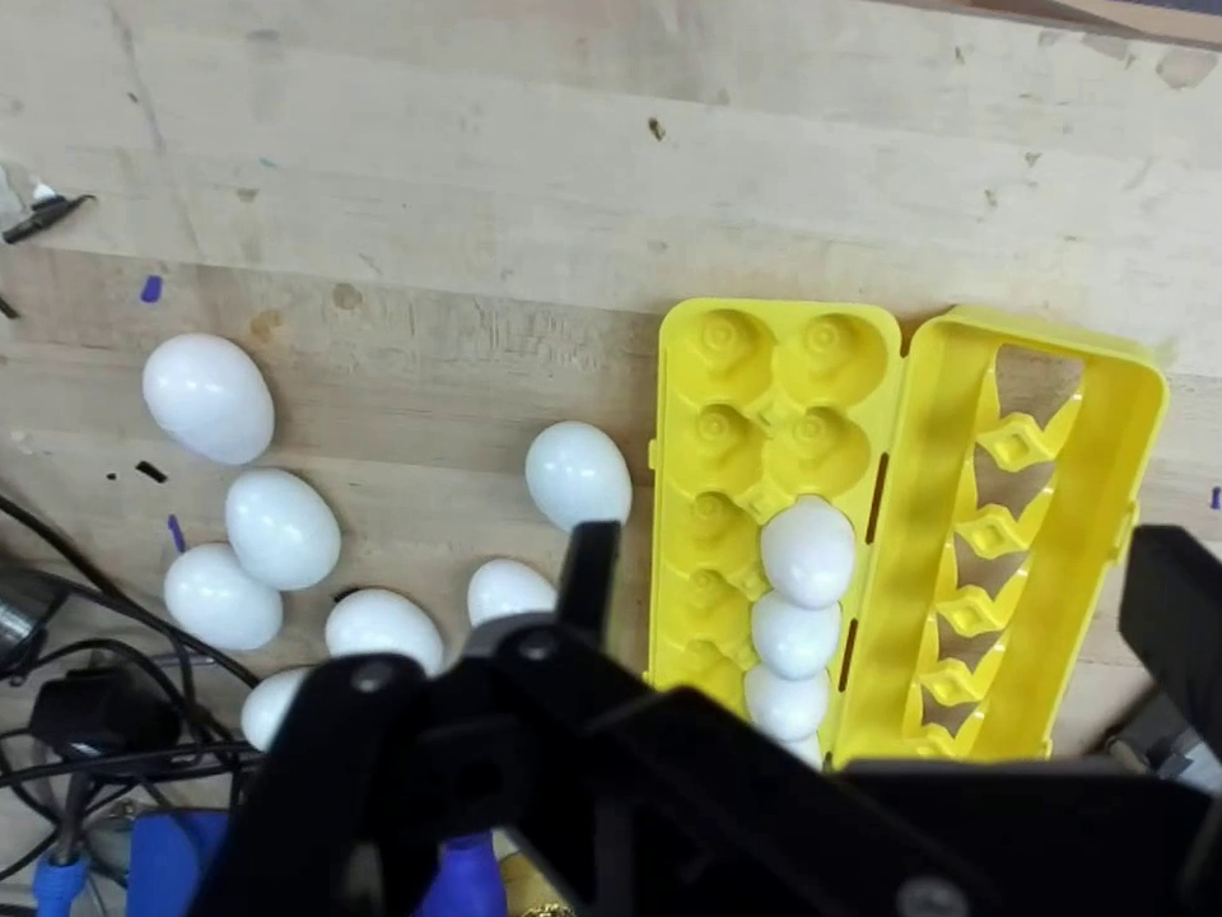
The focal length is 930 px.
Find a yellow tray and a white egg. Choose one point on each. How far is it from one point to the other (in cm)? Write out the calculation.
Yellow tray: at (801, 405), depth ≈ 41.3 cm
White egg: at (206, 396), depth ≈ 39.2 cm
Difference in the image plane ≈ 25.2 cm
Depth difference = 41.3 − 39.2 = 2.1 cm
Total distance = √(difference in the image plane² + depth difference²) = √(25.2² + 2.1²) = 25.3 cm
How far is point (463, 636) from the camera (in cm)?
51.5
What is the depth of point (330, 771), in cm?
9.1
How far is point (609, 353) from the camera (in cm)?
42.6
